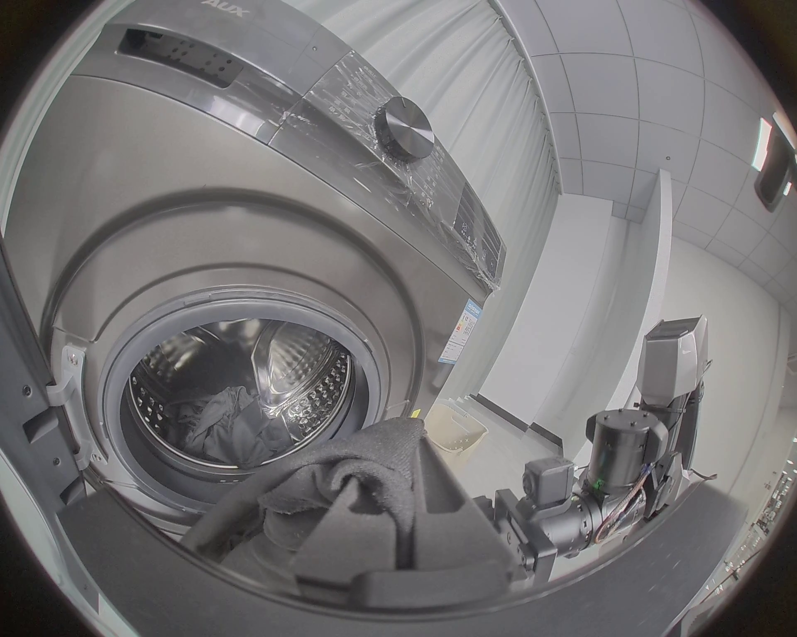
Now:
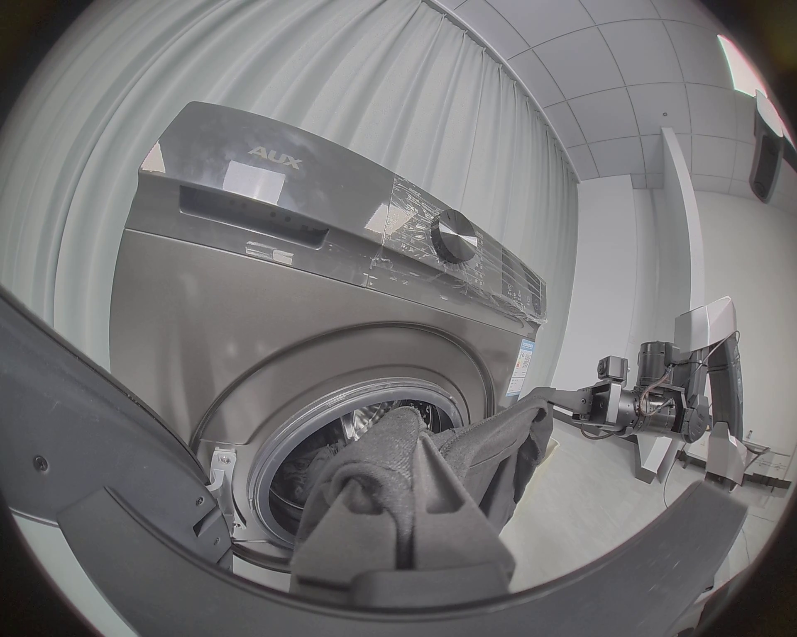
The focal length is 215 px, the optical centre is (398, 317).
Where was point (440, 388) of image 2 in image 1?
[352, 323]
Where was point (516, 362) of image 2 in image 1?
[456, 324]
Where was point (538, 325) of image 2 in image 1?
[490, 290]
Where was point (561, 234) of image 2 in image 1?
[530, 234]
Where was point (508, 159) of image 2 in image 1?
[499, 144]
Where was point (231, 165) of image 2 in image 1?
out of view
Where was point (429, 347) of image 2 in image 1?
[344, 260]
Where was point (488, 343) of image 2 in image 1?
[426, 285]
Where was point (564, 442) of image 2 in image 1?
[492, 431]
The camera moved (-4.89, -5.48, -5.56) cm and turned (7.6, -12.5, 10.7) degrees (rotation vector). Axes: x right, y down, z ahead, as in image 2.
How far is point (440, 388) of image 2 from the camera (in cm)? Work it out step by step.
Same point in image 1: (352, 323)
Lens distortion: small
Without the rotation = (352, 323) rotated by (-7.6, 12.5, -10.7) degrees = (404, 355)
Disparity in x = 404 − 440 = -36 px
Pixels from centre = 404 − 398 = 6 px
Depth = (focal length × move right − pixels from centre × move ahead) ÷ disparity = (215 × (-4.89) − 6 × (-5.56)) ÷ (-36) = (-1051.35 − (-33.36)) ÷ (-36) = -1017.99 ÷ (-36) = 28.3 cm
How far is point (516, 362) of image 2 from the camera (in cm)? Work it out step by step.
Same point in image 1: (456, 324)
Lens distortion: too large to triangulate
Depth by eye ≈ 35.8 cm
